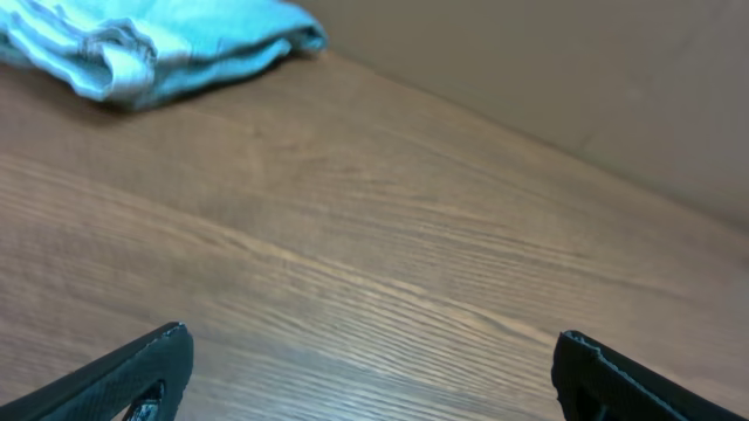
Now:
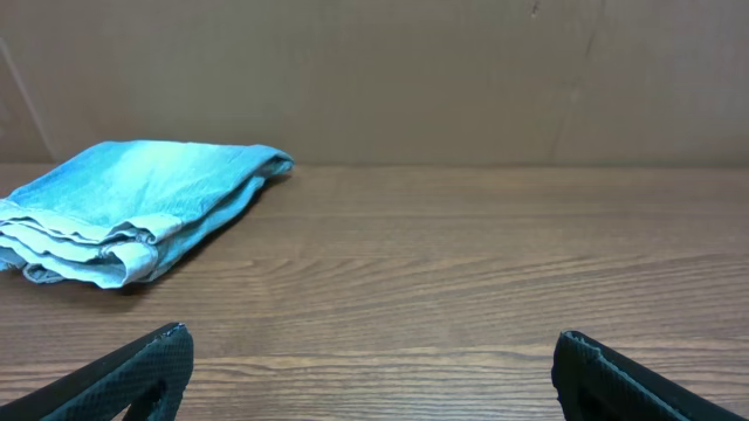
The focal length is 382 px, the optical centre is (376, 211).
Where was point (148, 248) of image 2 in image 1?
[144, 63]
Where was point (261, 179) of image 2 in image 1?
[288, 46]
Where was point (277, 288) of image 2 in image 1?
[275, 168]
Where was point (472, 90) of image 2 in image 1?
[541, 45]
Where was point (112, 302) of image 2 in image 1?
[86, 113]
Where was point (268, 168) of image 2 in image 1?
[299, 38]
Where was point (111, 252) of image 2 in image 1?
[100, 51]
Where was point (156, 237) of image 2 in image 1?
[157, 56]
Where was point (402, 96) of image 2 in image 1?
[467, 19]
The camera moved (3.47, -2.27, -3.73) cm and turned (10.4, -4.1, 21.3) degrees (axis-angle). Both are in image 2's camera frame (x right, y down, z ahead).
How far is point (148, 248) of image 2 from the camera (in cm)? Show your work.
In image 1: (144, 63)
Lens distortion: small
Corrected for the turn = (144, 63) rotated by (-10.4, 4.1, -21.3) degrees = (163, 222)
Shift in y = 222 - 248 = -26 px
Pixels from centre = 222 - 211 = 11 px
Depth = (focal length * move down - pixels from centre * move ahead) / shift = (382 * (-2.27) - 11 * (-3.73)) / (-26) = (-867.14 - (-41.03)) / (-26) = -826.11 / (-26) = 31.8 cm
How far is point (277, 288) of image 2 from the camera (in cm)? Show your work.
In image 1: (275, 168)
Lens distortion: small
Corrected for the turn = (275, 168) rotated by (-10.4, 4.1, -21.3) degrees = (307, 270)
Shift in x = 307 - 277 = 30 px
Pixels from centre = 307 - 376 = -69 px
Depth = (focal length * move right - pixels from centre * move ahead) / shift = (382 * 3.47 - (-69) * (-3.73)) / 30 = (1325.54 - 257.37) / 30 = 1068.17 / 30 = 35.6 cm
